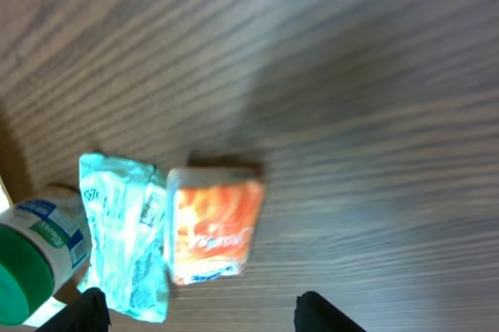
Is the orange packet near (215, 194) less broad than 0.07 m? Yes or no?
Yes.
Which way across the photo must the orange packet near (215, 194) be dragged so that it reaches the teal packet near (121, 181)? Answer right or left.
left
To get the green-lidded jar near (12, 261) onto the teal packet near (121, 181), is the required image direction down or up?
up
With respect to the orange packet near (215, 194), what is the relative position of the green-lidded jar near (12, 261) along the camera's left/right, up/down and forward/back axes? Give it in metres.
left: 0.120, down: 0.040, forward: 0.013
